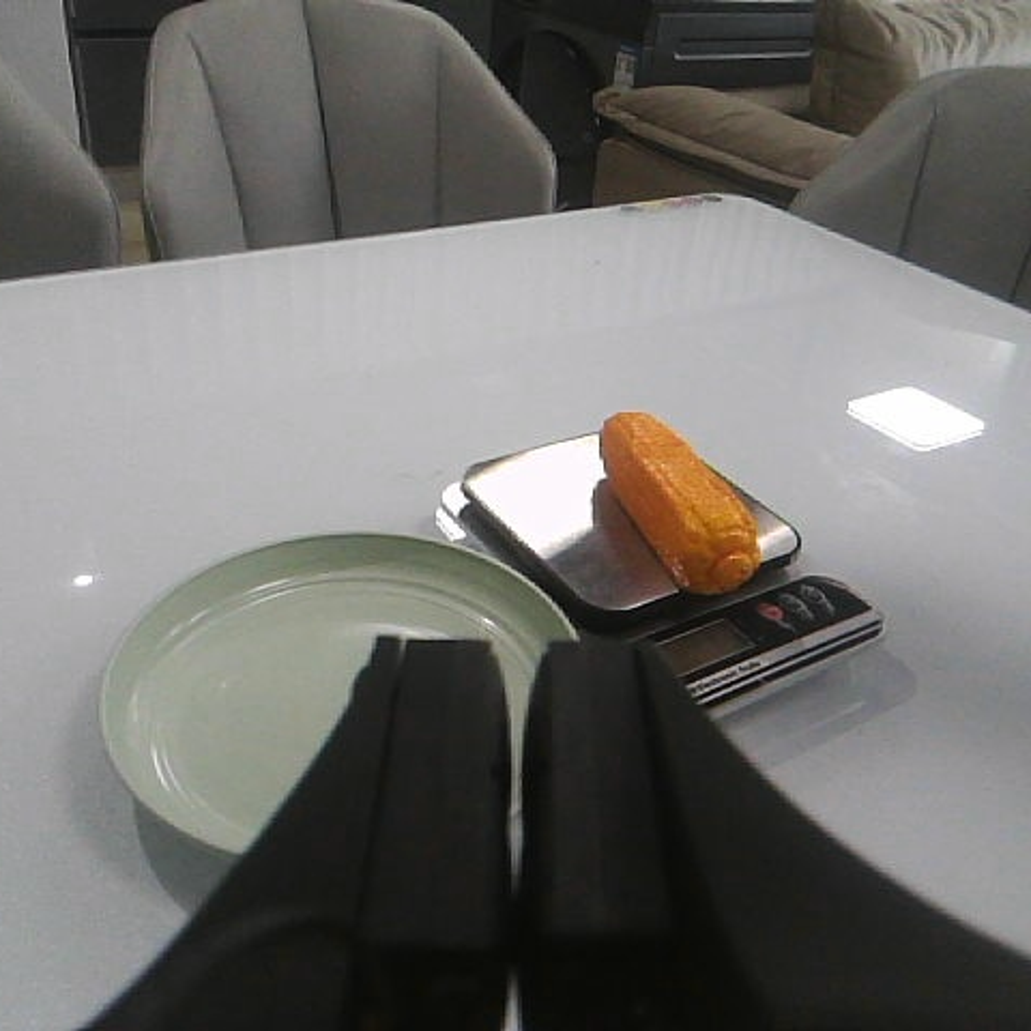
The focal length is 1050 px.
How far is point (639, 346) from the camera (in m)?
0.820
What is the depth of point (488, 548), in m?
0.536
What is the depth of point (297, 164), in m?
1.236
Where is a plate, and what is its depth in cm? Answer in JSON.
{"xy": [175, 754], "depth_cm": 41.5}
